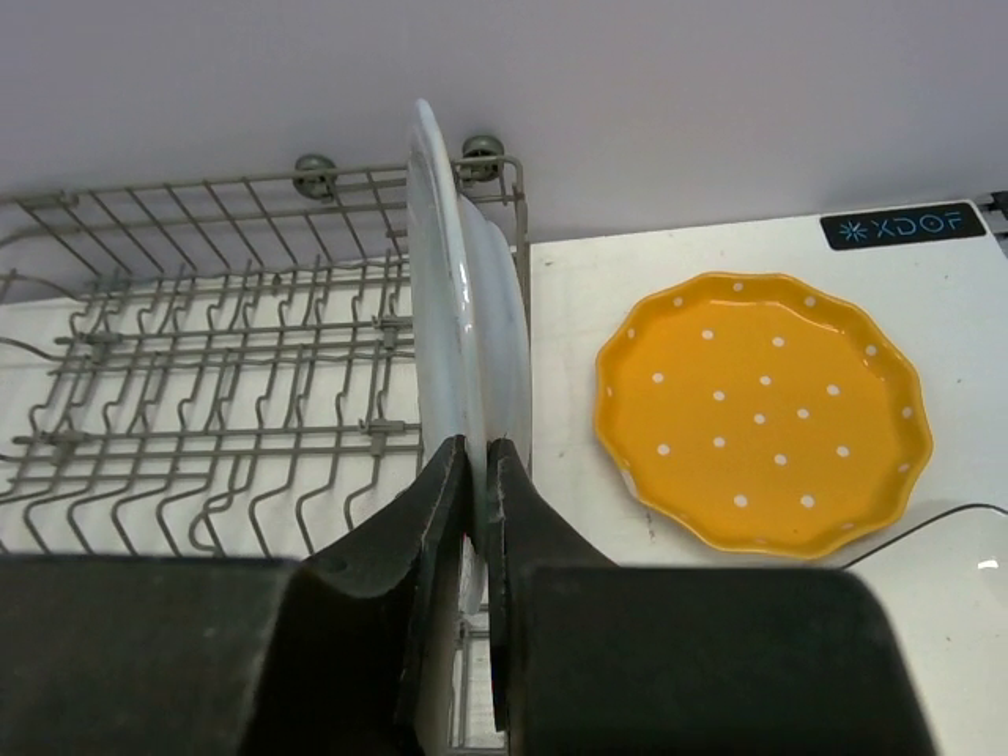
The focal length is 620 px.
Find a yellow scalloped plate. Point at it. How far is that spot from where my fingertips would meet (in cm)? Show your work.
Where the fingertips would meet: at (478, 455), depth ≈ 14.9 cm
Yellow scalloped plate: at (761, 418), depth ≈ 38.3 cm
Ahead = object depth − fingertip depth = 38.3 − 14.9 = 23.4 cm
Right of the fingertips ≈ 16.6 cm
Down from the fingertips ≈ 0.3 cm
Straight-line distance = √(ahead² + right² + down²) = √(23.4² + 16.6² + 0.3²) = 28.7 cm
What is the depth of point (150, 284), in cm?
50.3
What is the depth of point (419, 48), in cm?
35.6
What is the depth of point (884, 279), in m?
0.434
